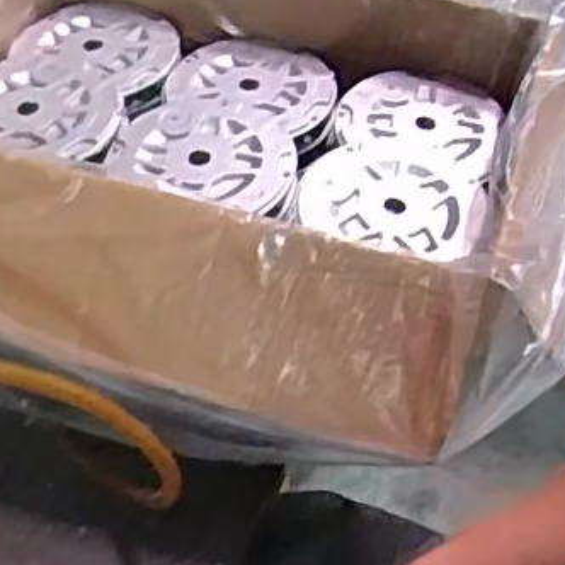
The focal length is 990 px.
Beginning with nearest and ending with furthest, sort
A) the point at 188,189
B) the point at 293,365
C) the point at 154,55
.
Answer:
the point at 293,365, the point at 188,189, the point at 154,55

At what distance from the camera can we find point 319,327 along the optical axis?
0.609 metres

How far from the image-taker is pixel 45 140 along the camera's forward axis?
72.8cm

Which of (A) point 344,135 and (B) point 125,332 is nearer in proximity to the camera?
(B) point 125,332

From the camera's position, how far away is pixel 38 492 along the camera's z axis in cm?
78.0

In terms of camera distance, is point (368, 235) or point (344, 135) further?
point (344, 135)

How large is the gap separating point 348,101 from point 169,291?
0.232 metres

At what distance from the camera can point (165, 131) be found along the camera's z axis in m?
0.741

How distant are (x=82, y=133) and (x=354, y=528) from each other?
35.5 cm

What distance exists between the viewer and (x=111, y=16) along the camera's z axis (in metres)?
0.835

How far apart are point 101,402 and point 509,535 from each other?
23.7cm

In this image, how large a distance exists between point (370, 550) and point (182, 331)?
0.763 ft

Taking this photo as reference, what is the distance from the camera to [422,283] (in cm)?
59.1

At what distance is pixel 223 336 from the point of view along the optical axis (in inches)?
24.39

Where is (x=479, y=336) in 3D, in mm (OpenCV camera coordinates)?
(117, 32, 586)

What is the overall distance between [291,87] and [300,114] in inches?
1.41

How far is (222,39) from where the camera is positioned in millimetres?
823

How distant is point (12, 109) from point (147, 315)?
8.70 inches

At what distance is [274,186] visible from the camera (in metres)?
0.699

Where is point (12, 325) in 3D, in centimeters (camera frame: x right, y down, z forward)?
(-17.6, 2.8, 65.9)

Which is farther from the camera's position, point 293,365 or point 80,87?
point 80,87

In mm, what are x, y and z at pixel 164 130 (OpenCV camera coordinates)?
(-89, -115, 743)

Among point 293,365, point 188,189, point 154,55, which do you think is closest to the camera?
point 293,365
